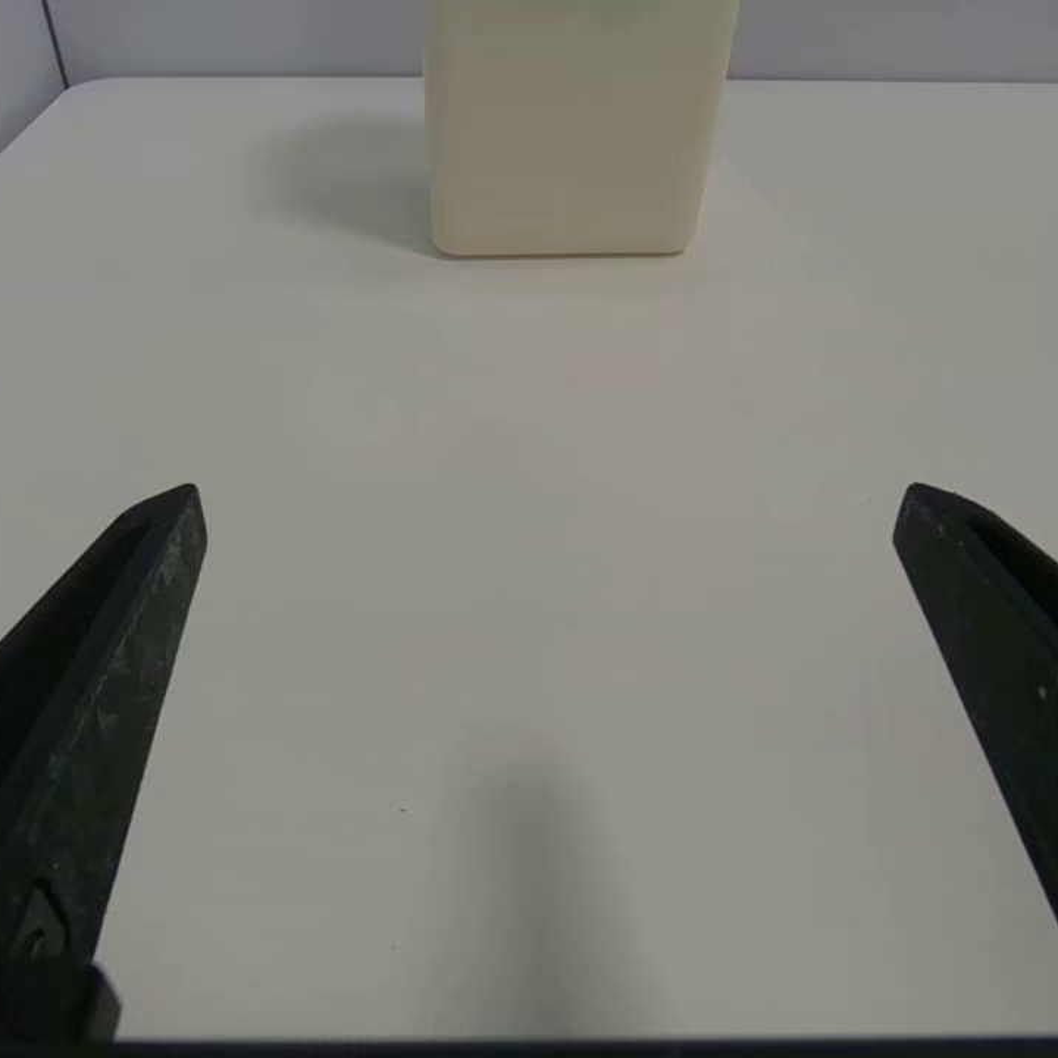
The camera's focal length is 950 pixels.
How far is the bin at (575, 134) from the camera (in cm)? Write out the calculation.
Actual size ≈ 10.8 cm
Edges: (428, 129), (713, 129)
Apparent size = 713 − 428 = 285 px
Depth = focal length × actual size / apparent size = 950 × 10.8 / 285 = 36.0 cm
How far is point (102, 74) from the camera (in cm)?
58.8
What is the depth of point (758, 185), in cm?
45.5
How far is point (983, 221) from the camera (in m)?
0.426
